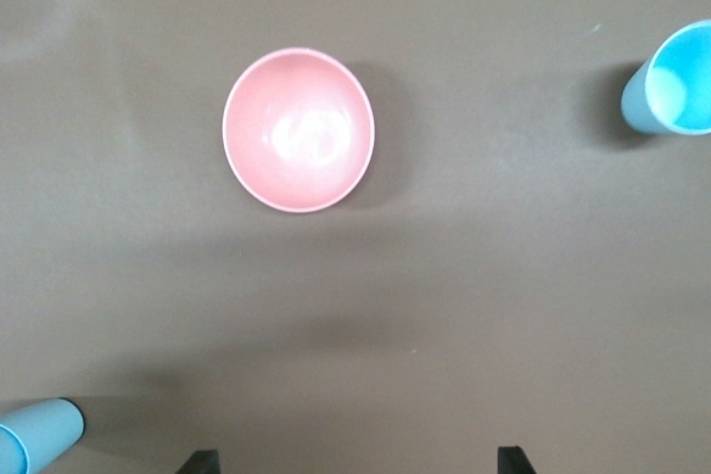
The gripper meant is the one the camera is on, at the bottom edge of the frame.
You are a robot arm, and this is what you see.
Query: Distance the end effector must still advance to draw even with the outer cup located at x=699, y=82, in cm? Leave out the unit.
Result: 24.6
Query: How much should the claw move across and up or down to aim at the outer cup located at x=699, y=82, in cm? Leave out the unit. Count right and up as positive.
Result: [+26.8, +19.8]
